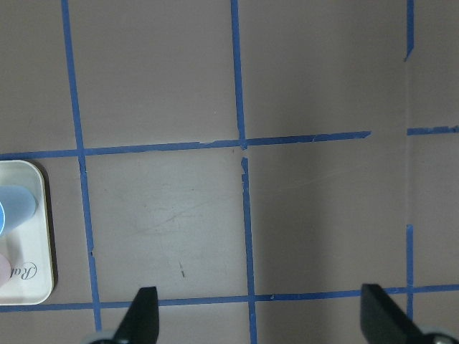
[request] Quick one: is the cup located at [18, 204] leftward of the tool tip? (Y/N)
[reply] Y
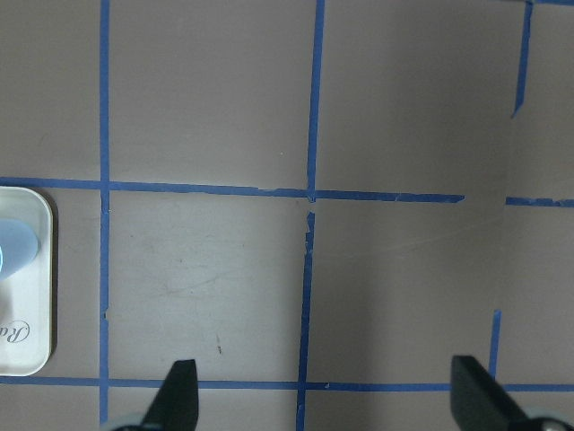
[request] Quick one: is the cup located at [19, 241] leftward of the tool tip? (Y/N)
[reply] Y
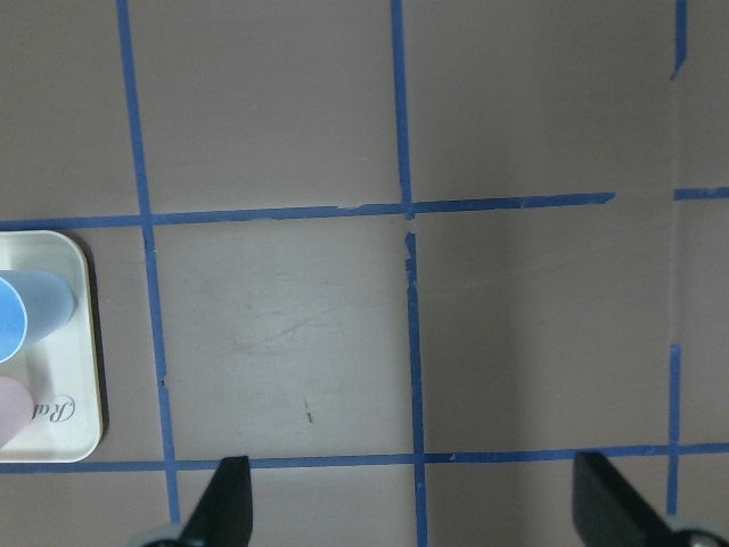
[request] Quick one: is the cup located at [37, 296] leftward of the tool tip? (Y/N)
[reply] Y
